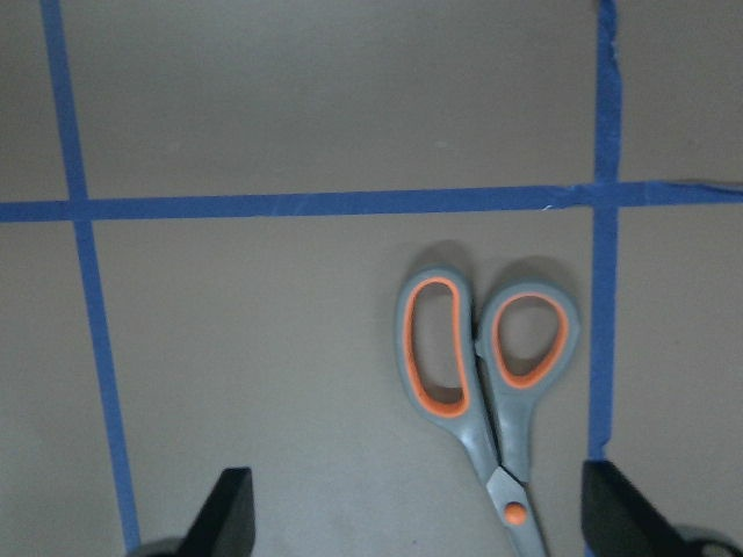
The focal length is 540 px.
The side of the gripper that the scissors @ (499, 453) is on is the right.
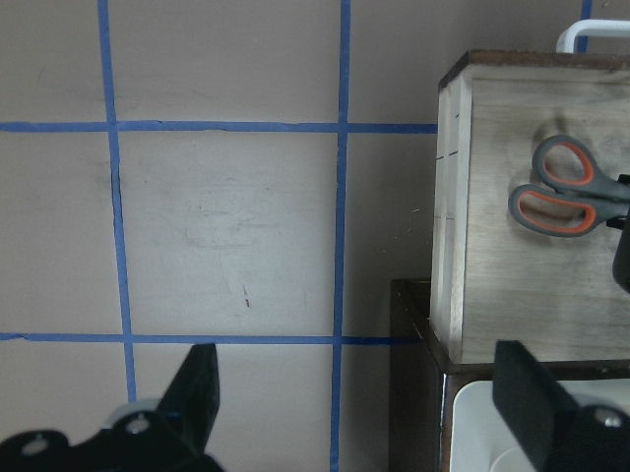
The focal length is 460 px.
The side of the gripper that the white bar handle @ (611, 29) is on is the right.
